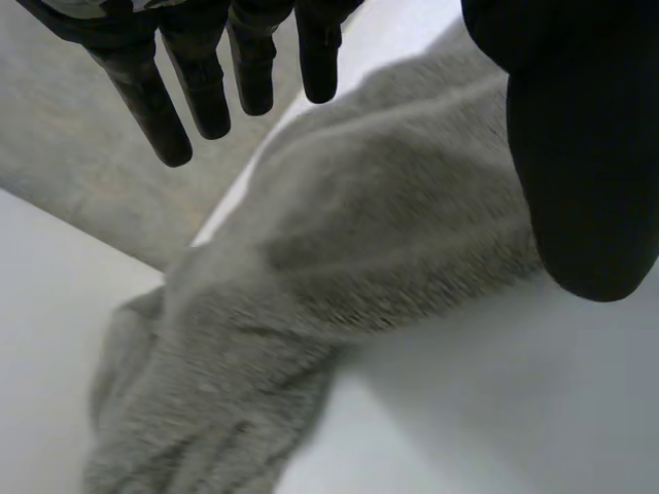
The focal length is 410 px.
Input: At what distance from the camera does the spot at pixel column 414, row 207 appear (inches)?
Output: 6.1
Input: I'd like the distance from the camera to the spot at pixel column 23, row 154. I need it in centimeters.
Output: 45.4
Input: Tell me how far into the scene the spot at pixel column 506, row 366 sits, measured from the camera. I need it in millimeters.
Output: 114
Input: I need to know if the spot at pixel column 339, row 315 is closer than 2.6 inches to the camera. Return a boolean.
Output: false
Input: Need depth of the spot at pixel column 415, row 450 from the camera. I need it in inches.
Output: 4.6
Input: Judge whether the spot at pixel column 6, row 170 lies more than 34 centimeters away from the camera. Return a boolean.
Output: true
